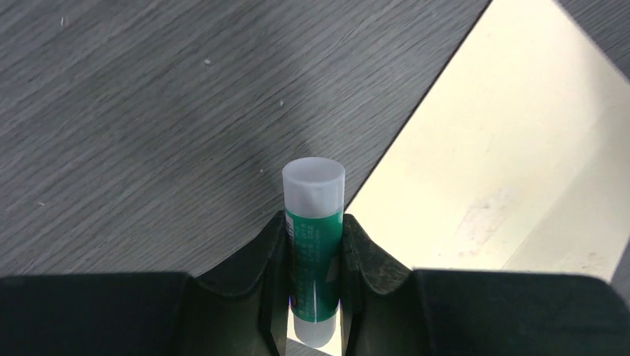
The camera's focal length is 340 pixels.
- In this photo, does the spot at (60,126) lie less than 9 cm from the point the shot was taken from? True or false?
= false
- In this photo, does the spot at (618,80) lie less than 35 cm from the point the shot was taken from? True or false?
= true
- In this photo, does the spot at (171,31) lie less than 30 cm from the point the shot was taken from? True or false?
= true
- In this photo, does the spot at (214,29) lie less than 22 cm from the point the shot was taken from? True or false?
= true
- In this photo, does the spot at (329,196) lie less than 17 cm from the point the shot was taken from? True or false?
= true
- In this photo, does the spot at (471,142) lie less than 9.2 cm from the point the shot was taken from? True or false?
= false
